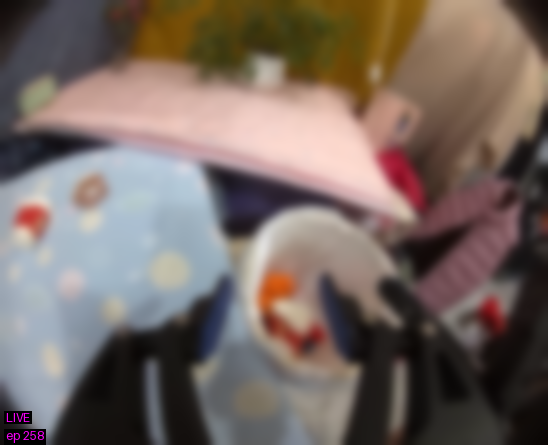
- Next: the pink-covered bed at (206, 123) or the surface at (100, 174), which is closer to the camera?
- Going with the surface at (100, 174).
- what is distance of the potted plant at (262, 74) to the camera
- Approximately 21.6 inches.
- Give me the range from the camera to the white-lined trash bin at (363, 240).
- I'd estimate 13.2 inches.
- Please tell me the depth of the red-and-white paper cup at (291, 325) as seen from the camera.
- It's about 13.7 inches away.
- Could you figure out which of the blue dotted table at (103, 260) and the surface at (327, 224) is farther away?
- Probably the surface at (327, 224).
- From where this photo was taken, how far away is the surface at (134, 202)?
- It's roughly 10.7 inches from the lens.
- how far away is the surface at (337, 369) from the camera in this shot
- Its depth is about 7.6 inches.
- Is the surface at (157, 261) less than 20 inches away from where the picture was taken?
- yes
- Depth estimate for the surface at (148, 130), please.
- 13.1 inches from the camera.
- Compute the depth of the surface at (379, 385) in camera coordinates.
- It's roughly 1.7 inches from the lens.
